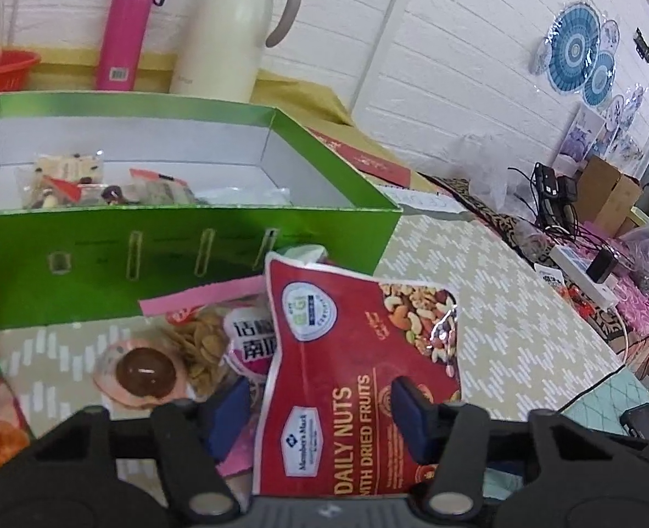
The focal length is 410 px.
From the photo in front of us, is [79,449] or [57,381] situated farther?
[57,381]

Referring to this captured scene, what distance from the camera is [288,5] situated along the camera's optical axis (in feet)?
1.580

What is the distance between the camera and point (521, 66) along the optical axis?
92.1 centimetres

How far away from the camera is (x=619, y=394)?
0.296 m

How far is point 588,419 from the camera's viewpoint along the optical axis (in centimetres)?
25.0

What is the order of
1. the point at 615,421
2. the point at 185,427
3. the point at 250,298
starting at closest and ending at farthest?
the point at 185,427 < the point at 250,298 < the point at 615,421

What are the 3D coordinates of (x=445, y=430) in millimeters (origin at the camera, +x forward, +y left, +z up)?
(97, -31, -43)

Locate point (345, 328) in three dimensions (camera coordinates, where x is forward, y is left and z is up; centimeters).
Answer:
(18.1, -0.9, -2.9)

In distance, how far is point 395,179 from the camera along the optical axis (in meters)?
0.540

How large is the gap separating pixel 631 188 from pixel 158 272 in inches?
64.75

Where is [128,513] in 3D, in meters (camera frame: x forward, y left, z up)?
(0.050, 0.031, -0.039)

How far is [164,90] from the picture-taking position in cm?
59.0

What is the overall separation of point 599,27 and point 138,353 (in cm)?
148.8

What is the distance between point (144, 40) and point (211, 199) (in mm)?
419

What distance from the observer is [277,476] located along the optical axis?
0.146 metres

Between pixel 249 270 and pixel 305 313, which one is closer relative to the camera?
pixel 305 313

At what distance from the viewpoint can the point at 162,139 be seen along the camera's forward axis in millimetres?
350

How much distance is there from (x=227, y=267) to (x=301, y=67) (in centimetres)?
61.2

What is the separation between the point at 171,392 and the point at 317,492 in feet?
0.260

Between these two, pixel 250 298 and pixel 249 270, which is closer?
pixel 250 298

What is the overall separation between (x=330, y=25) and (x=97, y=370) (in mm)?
718

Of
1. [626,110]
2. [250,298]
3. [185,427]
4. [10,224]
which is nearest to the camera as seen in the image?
[185,427]

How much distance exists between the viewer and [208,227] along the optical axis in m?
0.194
